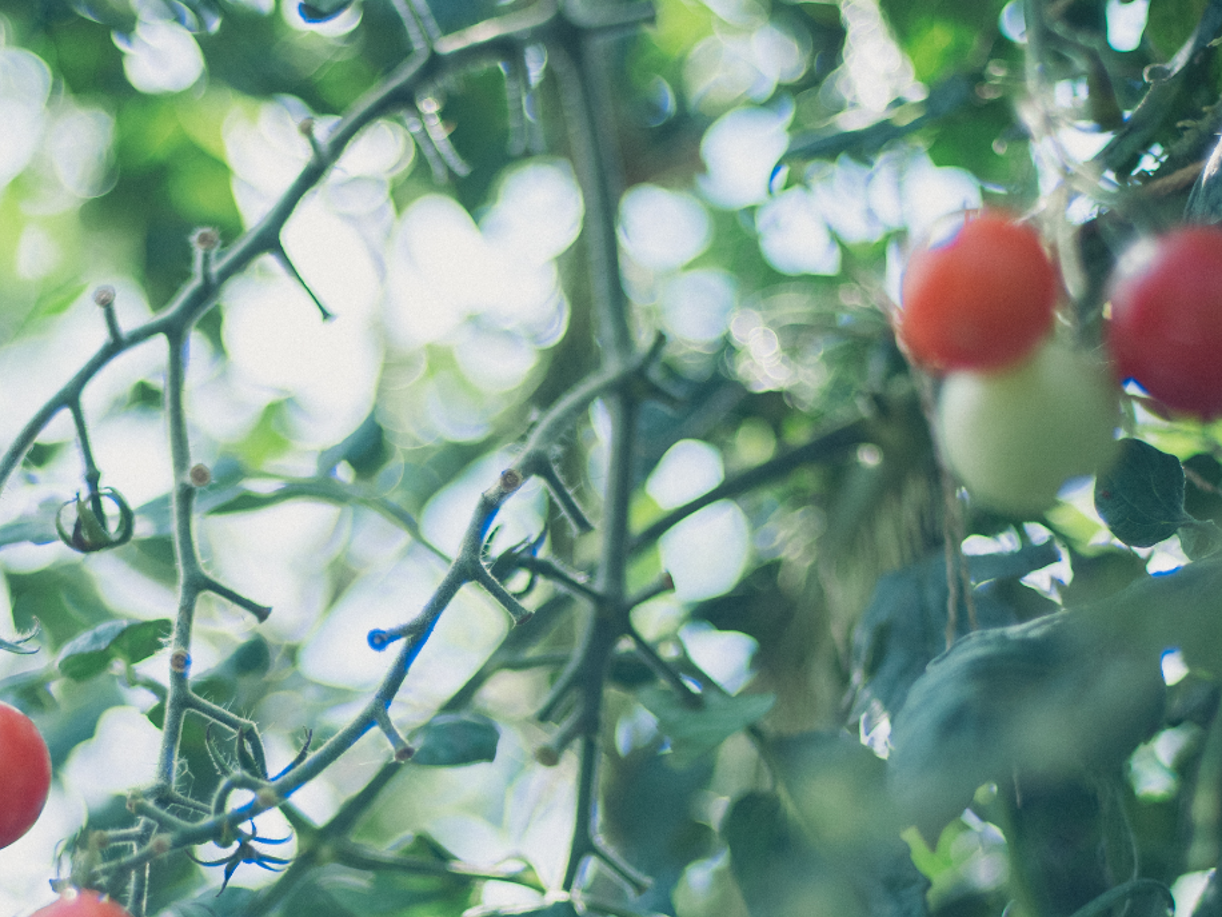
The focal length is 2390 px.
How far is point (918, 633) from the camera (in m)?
0.446
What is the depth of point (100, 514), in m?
0.413
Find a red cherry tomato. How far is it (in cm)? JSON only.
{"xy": [1197, 321], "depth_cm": 31.7}
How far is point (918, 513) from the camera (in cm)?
49.2
